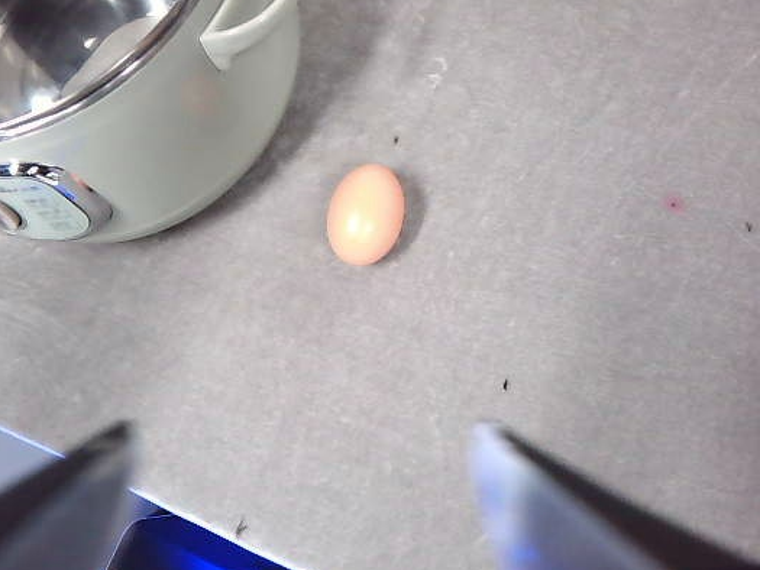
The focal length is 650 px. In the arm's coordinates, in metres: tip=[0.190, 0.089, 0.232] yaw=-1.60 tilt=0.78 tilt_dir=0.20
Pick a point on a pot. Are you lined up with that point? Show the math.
Pot: pixel (70, 101)
Going straight down, the gripper lands at: (399, 519)
Error right in the picture ≈ -0.130 m
Error up in the picture ≈ 0.172 m
Picture right, in the arm's axes = (cos(yaw), sin(yaw)) = (cos(-1.60), sin(-1.60)) = (-0.029, -1.000)
Picture up, in the arm's axes = (-sin(yaw), cos(yaw)) = (1.000, -0.029)
Move = error right × picture right + error up × picture up = -0.130 × (-0.029, -1.000) + 0.172 × (1.000, -0.029) = (0.176, 0.125) m
Target = tip + move = (0.190, 0.089) + (0.176, 0.125) = (0.366, 0.214) m
Distance to move = √(0.176² + 0.125²) = 0.216 m
Lined up (within 0.02 m)? 0.216 ≥ 0.02, so no
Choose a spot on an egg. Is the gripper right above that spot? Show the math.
Egg: pixel (369, 203)
Going straight down, the gripper lands at: (399, 519)
Error right in the picture ≈ -0.005 m
Error up in the picture ≈ 0.163 m
Picture right, in the arm's axes = (cos(yaw), sin(yaw)) = (cos(-1.60), sin(-1.60)) = (-0.029, -1.000)
Picture up, in the arm's axes = (-sin(yaw), cos(yaw)) = (1.000, -0.029)
Move = error right × picture right + error up × picture up = -0.005 × (-0.029, -1.000) + 0.163 × (1.000, -0.029) = (0.163, 0.000) m
Target = tip + move = (0.190, 0.089) + (0.163, 0.000) = (0.353, 0.089) m
Distance to move = √(0.163² + 0.000²) = 0.163 m
Lined up (within 0.02 m)? 0.163 ≥ 0.02, so no
